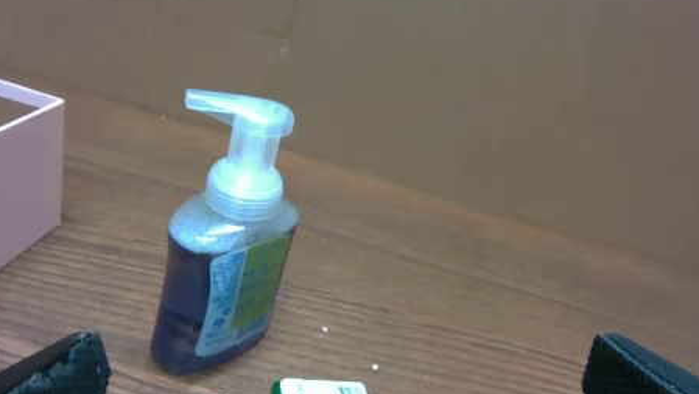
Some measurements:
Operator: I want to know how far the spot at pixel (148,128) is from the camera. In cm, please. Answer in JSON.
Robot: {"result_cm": 57.5}
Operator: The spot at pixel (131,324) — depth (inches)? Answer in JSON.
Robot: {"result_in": 12.8}
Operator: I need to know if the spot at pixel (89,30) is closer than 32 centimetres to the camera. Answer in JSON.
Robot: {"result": false}
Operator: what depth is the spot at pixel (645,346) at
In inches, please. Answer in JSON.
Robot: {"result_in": 18.9}
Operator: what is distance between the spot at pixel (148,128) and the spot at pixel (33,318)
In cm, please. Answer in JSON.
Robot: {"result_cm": 31.2}
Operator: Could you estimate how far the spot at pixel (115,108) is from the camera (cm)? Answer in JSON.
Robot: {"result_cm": 59.5}
